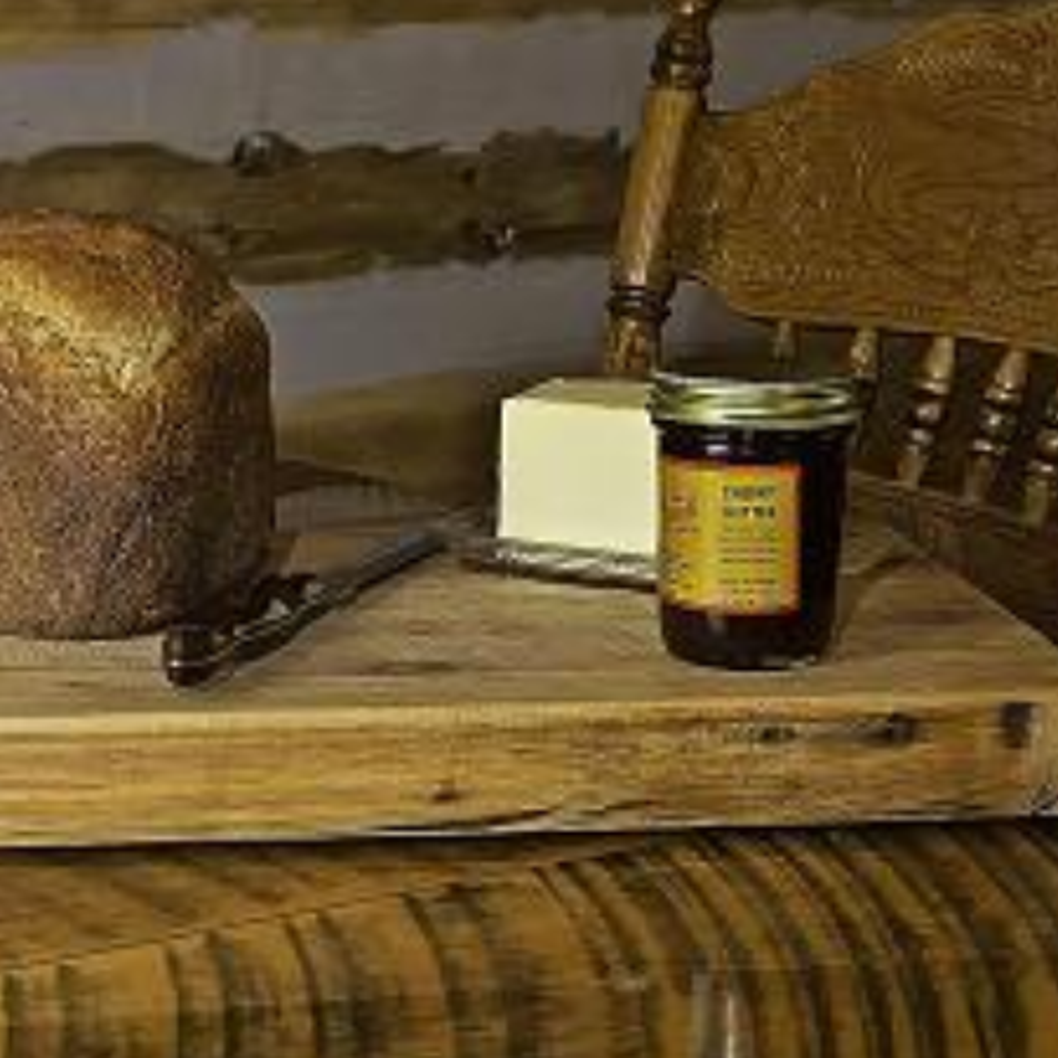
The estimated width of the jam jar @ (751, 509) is 0.06 m.
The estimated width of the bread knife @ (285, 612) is 0.02 m.
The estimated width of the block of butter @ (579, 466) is 0.06 m.
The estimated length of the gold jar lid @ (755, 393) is 0.07 m.
